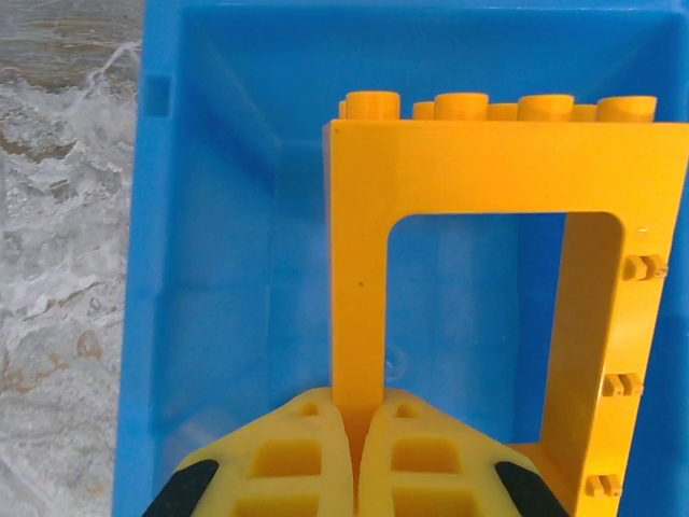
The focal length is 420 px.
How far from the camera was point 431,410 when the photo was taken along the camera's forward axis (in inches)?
3.11

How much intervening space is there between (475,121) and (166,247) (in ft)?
0.271

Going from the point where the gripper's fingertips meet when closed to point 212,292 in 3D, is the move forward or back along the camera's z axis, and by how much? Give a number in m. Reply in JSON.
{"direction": "forward", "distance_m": 0.050}

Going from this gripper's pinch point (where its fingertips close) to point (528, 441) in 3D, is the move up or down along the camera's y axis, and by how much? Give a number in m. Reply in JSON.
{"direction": "down", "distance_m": 0.050}

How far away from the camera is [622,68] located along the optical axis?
0.406ft

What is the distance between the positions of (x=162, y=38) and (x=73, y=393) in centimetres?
19.7

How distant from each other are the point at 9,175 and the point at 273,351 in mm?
177

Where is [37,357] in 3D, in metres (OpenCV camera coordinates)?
(-0.168, 0.053, 0.224)

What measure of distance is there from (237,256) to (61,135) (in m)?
0.148

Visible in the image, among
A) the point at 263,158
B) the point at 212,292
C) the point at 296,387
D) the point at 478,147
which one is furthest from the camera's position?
the point at 296,387

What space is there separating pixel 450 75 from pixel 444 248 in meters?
0.093

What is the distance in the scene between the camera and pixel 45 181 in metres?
0.229

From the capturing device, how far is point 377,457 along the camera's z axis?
6.4 centimetres

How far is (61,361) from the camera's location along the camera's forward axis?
0.734ft

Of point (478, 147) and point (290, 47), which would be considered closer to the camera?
point (478, 147)

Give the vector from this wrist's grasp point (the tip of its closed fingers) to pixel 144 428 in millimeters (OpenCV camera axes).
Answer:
(-54, 8, 15)

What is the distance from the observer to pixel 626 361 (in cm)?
8.3

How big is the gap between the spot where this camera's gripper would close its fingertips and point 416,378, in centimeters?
12.4

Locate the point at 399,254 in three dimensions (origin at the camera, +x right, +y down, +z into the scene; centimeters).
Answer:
(2.5, -0.2, 21.4)

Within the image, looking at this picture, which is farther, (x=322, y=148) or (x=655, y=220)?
(x=322, y=148)

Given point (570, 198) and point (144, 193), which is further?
point (144, 193)

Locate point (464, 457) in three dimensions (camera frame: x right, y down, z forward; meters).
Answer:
(0.017, 0.030, 0.064)

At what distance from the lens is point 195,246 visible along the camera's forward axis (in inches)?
4.99

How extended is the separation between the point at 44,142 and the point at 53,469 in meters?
0.176

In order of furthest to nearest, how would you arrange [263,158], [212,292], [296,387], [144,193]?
[296,387], [263,158], [212,292], [144,193]

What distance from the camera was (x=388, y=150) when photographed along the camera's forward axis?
7.0 centimetres

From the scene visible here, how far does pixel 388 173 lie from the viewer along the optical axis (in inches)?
2.79
